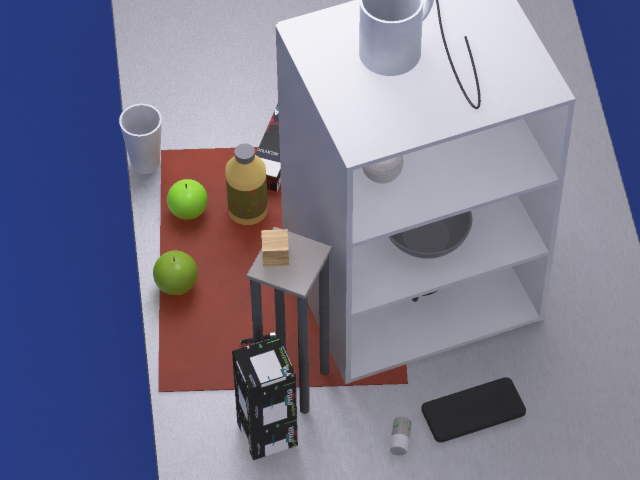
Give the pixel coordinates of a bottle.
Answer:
(246, 186)

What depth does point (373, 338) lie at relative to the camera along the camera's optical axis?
3106 mm

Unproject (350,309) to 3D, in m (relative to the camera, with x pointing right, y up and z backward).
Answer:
(0.042, -0.096, -2.919)

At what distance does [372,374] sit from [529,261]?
11.20 inches

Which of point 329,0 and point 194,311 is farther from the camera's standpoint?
point 329,0

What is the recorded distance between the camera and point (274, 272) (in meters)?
2.817

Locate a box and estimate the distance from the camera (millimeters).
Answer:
(265, 397), 2876 millimeters

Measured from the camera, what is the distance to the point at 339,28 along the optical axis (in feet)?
9.202

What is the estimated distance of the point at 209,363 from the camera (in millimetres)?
3092

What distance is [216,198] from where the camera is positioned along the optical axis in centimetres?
327.4

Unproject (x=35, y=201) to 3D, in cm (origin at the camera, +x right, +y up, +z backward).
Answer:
(-55.5, 7.5, -410.2)

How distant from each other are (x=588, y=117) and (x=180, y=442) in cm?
87.2

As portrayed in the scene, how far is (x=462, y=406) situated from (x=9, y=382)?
1124 mm

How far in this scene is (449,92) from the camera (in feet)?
8.979

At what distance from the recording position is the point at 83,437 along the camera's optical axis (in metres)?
3.782

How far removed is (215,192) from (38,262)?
0.831m

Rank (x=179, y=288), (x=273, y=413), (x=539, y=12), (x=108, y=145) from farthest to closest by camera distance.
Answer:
(x=108, y=145) > (x=539, y=12) > (x=179, y=288) > (x=273, y=413)

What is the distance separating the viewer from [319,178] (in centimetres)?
283.1

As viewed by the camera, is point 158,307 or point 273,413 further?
point 158,307
